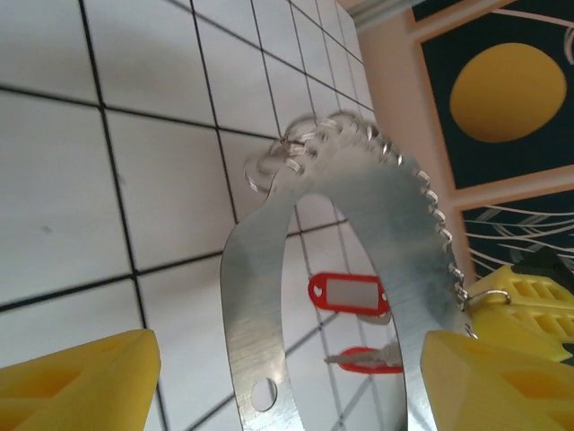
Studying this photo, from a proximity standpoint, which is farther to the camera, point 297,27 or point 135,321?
point 297,27

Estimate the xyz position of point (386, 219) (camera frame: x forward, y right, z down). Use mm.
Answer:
(147, 42, 1)

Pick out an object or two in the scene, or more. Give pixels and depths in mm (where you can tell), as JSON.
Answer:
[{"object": "tabletop", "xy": [54, 180], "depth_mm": 177}, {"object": "keyring", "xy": [377, 193]}]

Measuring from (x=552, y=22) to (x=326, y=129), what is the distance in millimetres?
725

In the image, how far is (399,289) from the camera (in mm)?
144

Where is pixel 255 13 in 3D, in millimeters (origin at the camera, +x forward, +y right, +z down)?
(382, -33, -220)

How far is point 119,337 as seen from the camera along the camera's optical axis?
0.086 metres

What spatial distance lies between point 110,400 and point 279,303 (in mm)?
53

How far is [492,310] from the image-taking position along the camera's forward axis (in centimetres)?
16.1

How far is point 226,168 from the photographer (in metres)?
0.292

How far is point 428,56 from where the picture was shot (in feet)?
2.339

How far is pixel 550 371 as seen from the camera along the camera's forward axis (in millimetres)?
70

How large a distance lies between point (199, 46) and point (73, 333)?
9.31 inches

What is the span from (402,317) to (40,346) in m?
0.159

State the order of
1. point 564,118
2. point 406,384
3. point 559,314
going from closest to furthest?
point 406,384
point 559,314
point 564,118

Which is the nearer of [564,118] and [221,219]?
[221,219]

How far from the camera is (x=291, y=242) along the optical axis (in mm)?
356

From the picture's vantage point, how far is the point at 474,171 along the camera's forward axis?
68.8cm
